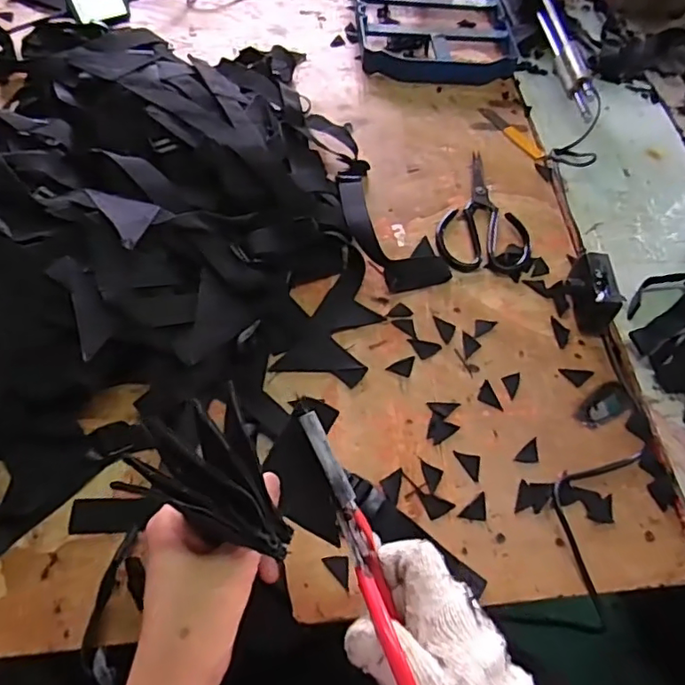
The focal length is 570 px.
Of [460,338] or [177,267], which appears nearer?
[177,267]

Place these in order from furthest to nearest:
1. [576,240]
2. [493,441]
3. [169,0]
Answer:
[169,0], [576,240], [493,441]

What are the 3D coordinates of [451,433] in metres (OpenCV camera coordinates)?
(0.101, 0.083, 0.520)

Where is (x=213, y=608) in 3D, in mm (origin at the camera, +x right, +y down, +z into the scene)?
(-65, 135, 300)

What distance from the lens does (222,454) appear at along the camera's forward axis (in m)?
0.306

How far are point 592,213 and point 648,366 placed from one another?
20.9cm

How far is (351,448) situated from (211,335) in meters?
0.158

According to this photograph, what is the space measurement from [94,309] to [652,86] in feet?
2.608

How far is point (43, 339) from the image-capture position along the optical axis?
1.513 ft

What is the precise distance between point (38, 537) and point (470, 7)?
867 mm

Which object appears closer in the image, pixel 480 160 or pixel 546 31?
pixel 480 160

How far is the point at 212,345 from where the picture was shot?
1.638ft

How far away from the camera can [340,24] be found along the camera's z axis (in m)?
0.814

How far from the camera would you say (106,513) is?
46.1 centimetres

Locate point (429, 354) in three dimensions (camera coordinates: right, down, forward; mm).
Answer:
(87, 11, 560)

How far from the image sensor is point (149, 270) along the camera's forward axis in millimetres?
490

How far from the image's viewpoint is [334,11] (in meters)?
0.831

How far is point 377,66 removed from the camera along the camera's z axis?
75.4 centimetres

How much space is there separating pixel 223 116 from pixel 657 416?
0.515 m

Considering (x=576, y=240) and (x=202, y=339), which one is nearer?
(x=202, y=339)

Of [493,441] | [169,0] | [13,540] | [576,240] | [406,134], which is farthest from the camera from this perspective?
[169,0]

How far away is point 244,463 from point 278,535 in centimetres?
4.1

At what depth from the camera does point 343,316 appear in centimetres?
57.0
